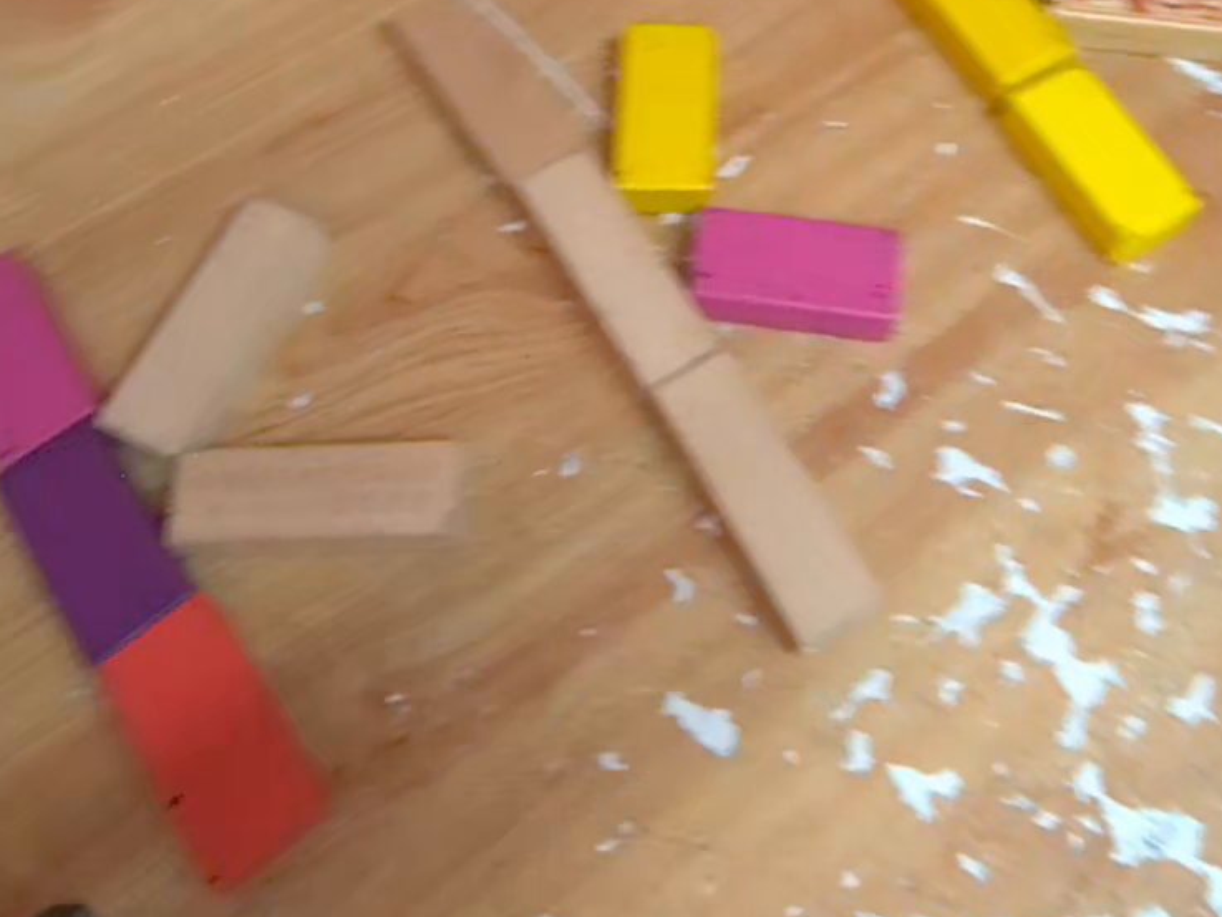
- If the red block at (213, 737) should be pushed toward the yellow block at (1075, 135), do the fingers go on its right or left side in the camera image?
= left
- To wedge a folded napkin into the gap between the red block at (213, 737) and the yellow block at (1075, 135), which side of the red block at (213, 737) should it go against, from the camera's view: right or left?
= right
